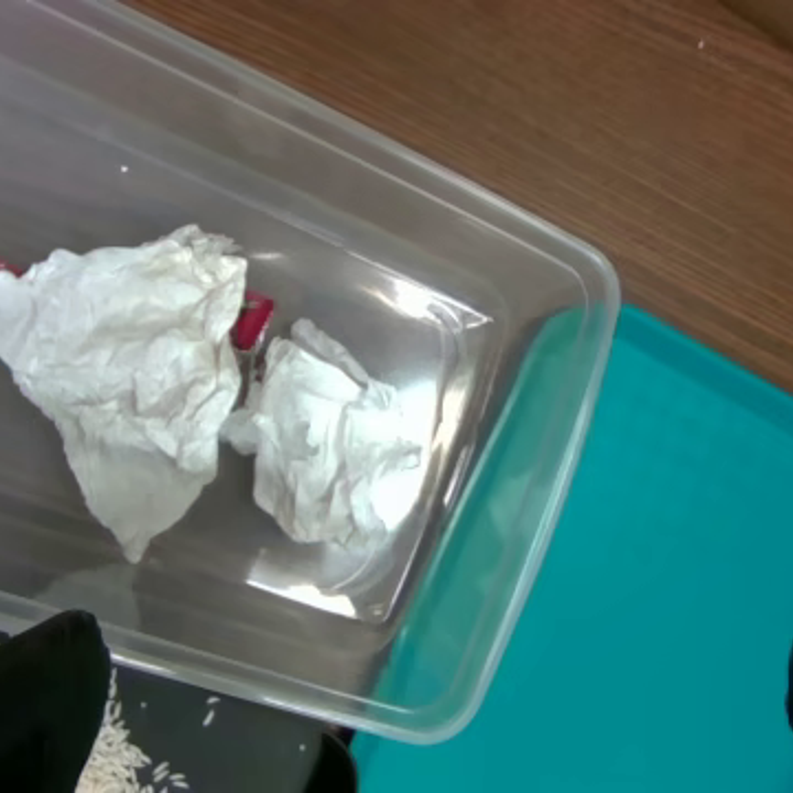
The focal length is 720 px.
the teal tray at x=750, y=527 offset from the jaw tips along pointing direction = 10.1 inches
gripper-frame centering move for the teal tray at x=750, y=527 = 6.6 inches to the right and 6.7 inches down
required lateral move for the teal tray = Right
